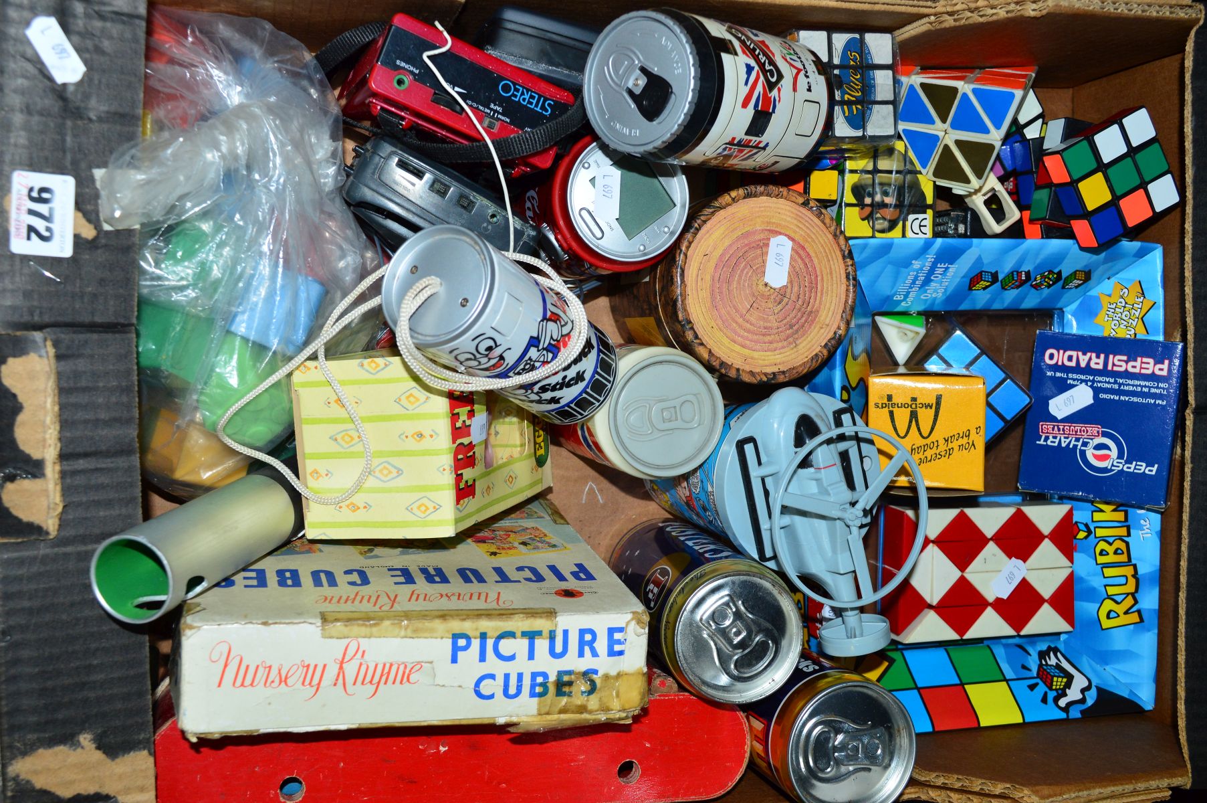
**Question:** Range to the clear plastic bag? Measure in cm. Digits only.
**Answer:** 49.1

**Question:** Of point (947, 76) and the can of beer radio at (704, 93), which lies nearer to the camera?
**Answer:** can of beer radio at (704, 93)

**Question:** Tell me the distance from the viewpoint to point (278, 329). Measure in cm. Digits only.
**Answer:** 49.6

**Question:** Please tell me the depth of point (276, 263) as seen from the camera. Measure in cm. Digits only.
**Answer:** 49.8

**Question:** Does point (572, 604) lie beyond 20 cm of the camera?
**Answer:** Yep

